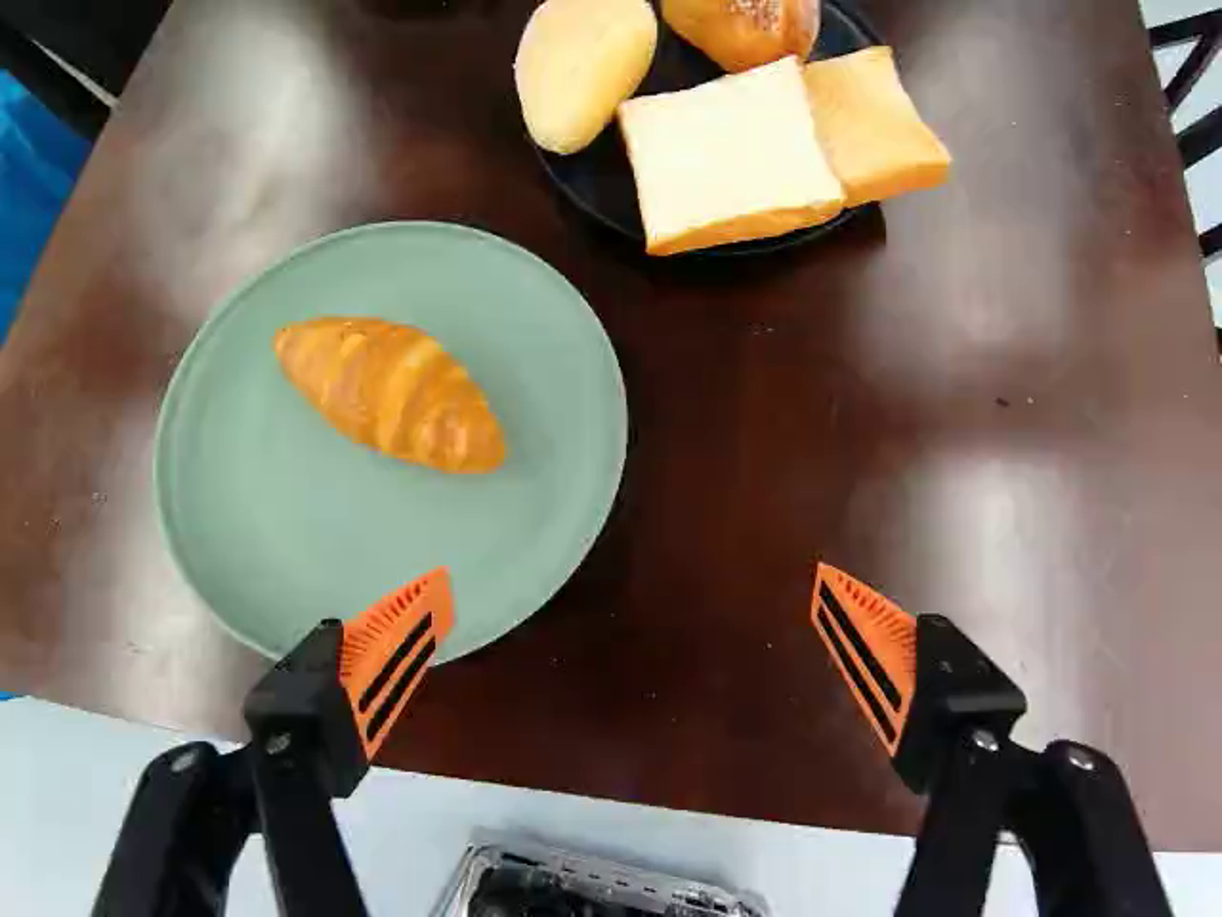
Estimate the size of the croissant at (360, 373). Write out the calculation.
Physical span ≈ 13.5 cm
Edge pixels: (275, 336), (502, 435)
Apparent span = sqrt((502 - 275)^2 + (435 - 336)^2) = 248 px
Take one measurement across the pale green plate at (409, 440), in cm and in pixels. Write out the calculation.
Physical span ≈ 26.1 cm
Edge pixels: (158, 435), (625, 445)
Apparent span = sqrt((625 - 158)^2 + (445 - 435)^2) = 467 px
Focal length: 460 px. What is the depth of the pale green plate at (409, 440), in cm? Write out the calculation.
Distance from the camera = focal length * physical span / apparent span = 460 * 26.1 / 467 = 25.7 cm
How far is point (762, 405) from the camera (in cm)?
27.3
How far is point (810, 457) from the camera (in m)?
0.27
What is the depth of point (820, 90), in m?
0.28
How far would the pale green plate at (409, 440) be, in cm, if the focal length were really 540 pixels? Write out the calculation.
Distance from the camera = focal length * physical span / apparent span = 540 * 26.1 / 467 = 30.2 cm
